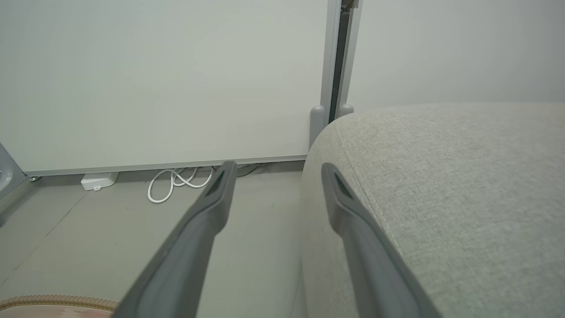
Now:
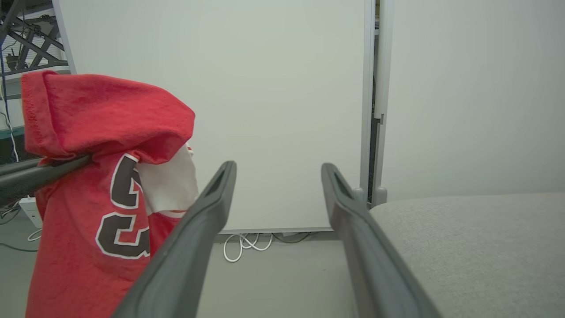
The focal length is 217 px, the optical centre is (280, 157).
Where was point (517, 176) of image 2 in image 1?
[504, 95]
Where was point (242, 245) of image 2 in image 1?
[174, 183]
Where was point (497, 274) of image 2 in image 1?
out of view
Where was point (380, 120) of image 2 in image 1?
[354, 2]
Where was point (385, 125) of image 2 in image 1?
[360, 12]
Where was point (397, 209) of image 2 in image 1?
[371, 117]
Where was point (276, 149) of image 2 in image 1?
[201, 43]
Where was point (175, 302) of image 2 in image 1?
on the gripper
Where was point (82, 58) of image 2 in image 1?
out of view
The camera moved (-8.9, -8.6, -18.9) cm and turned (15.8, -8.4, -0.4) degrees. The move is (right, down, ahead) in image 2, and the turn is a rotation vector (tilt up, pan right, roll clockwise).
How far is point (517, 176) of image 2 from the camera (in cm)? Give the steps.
In image 1: (504, 95)
Lens distortion: too large to triangulate
Estimated depth ≈ 71.9 cm
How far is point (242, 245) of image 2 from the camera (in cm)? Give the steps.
In image 1: (174, 183)
Lens distortion: small
With the camera's turn undone = (174, 183) rotated by (-15.8, 8.4, 0.4) degrees = (205, 243)
Shift in x = 205 - 242 = -37 px
Pixels from centre = 205 - 280 = -75 px
Depth = (focal length * move right - pixels from centre * move ahead) / shift = (217 * (-8.9) - (-75) * (-18.9)) / (-37) = (-1931.3 - 1417.5) / (-37) = -3348.8 / (-37) = 90.5 cm
